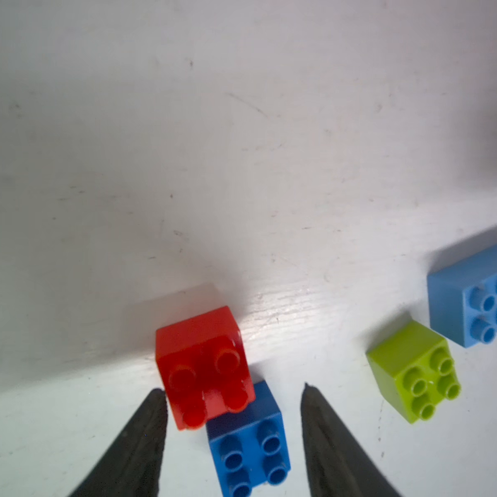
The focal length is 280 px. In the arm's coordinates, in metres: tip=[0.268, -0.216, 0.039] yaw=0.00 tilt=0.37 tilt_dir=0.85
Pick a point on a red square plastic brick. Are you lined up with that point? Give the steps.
Red square plastic brick: at (204, 365)
Going straight down, the gripper lands at: (232, 388)
Error right in the image ~ -0.010 m
Error up in the image ~ 0.009 m
Image right, in the arm's axes = (cos(yaw), sin(yaw)) = (cos(0.00), sin(0.00)) = (1.000, 0.000)
Image up, in the arm's axes = (-sin(yaw), cos(yaw)) = (0.000, 1.000)
Move = error right * image right + error up * image up = -0.010 * (1.000, 0.000) + 0.009 * (0.000, 1.000) = (-0.010, 0.009) m
Target = tip + move = (0.268, -0.216) + (-0.010, 0.009) = (0.258, -0.207) m
Distance to move = sqrt((-0.010)**2 + 0.009**2) = 0.013 m
Lined up (within 0.02 m)? 0.013 < 0.02, so yes
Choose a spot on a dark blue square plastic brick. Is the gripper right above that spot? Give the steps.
Dark blue square plastic brick: at (247, 440)
Going straight down, the gripper lands at: (232, 388)
Error right in the image ~ 0.007 m
Error up in the image ~ -0.026 m
Image right, in the arm's axes = (cos(yaw), sin(yaw)) = (cos(0.00), sin(0.00)) = (1.000, 0.000)
Image up, in the arm's axes = (-sin(yaw), cos(yaw)) = (0.000, 1.000)
Move = error right * image right + error up * image up = 0.007 * (1.000, 0.000) + (-0.026) * (0.000, 1.000) = (0.007, -0.026) m
Target = tip + move = (0.268, -0.216) + (0.007, -0.026) = (0.275, -0.242) m
Distance to move = sqrt(0.007**2 + (-0.026)**2) = 0.027 m
Lined up (within 0.02 m)? 0.027 >= 0.02, so no
